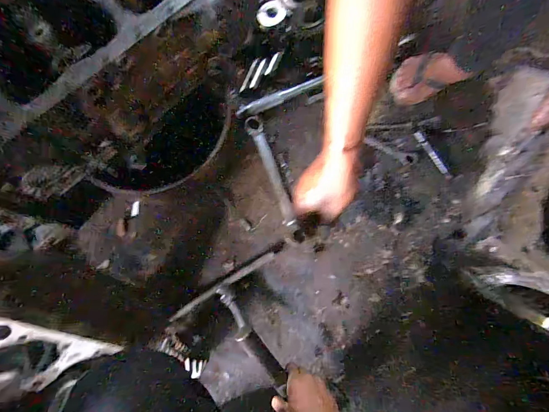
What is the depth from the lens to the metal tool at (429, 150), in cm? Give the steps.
Edges: (415, 131), (448, 176)
Physical span parallel to the image plane ~ 12.3 cm
Apparent span = sqrt((448 - 415)**2 + (176 - 131)**2) = 56 px
Focal length ~ 320 px
Distance = focal length * physical span / apparent span = 320 * 12.3 / 56 = 70.3 cm
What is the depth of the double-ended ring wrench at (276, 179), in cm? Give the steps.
Edges: (250, 116), (302, 240)
Physical span parallel to the image plane ~ 29.6 cm
Apparent span = sqrt((302 - 250)**2 + (240 - 116)**2) = 134 px
Distance = focal length * physical span / apparent span = 320 * 29.6 / 134 = 70.7 cm
